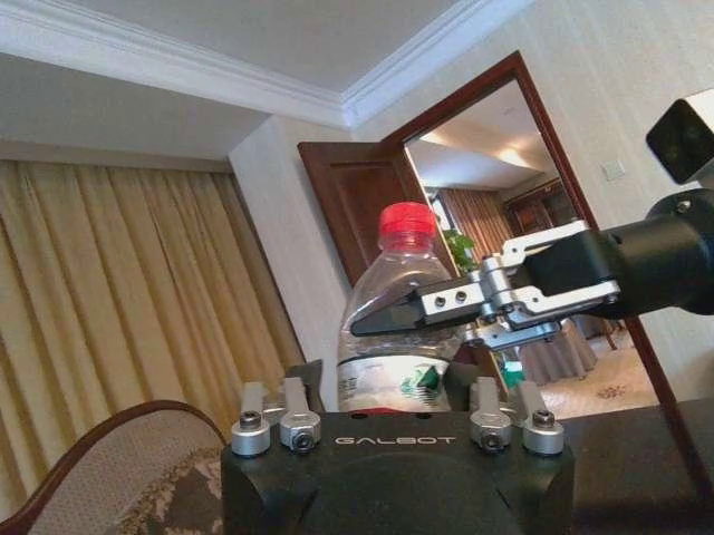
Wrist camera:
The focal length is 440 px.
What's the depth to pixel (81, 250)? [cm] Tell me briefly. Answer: Pixel (81, 250) appears at a camera distance of 213 centimetres.
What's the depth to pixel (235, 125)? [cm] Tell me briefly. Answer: Pixel (235, 125) appears at a camera distance of 228 centimetres.
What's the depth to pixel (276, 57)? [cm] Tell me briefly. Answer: Pixel (276, 57) appears at a camera distance of 225 centimetres.
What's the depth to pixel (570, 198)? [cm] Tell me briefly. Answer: Pixel (570, 198) appears at a camera distance of 220 centimetres.
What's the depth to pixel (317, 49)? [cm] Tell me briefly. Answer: Pixel (317, 49) appears at a camera distance of 230 centimetres.
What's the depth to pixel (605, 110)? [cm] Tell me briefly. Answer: Pixel (605, 110) appears at a camera distance of 209 centimetres.
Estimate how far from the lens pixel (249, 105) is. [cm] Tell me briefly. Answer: In camera coordinates, pixel (249, 105) has a depth of 218 centimetres.
